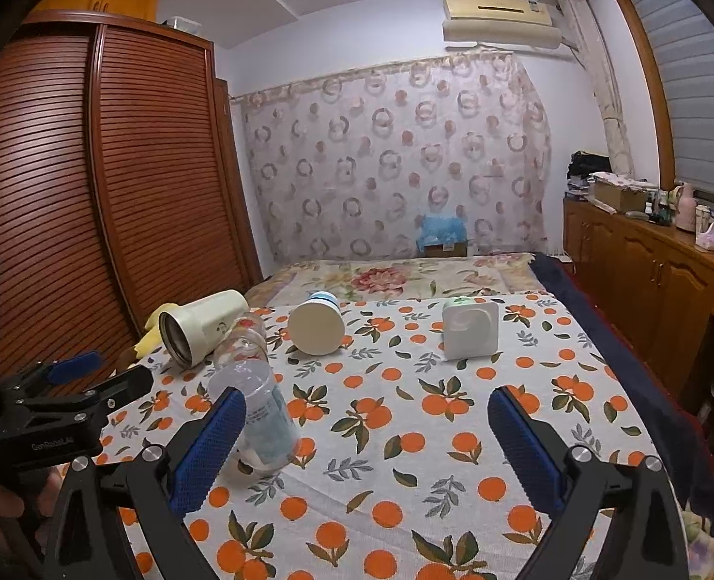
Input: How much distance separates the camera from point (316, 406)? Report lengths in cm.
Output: 28.1cm
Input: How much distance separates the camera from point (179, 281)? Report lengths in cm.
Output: 104.2cm
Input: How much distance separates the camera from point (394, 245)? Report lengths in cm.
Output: 226.3cm
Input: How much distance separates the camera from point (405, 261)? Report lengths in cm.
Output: 152.9cm
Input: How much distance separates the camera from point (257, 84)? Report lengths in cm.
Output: 195.0cm
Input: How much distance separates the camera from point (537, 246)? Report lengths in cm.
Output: 193.7cm
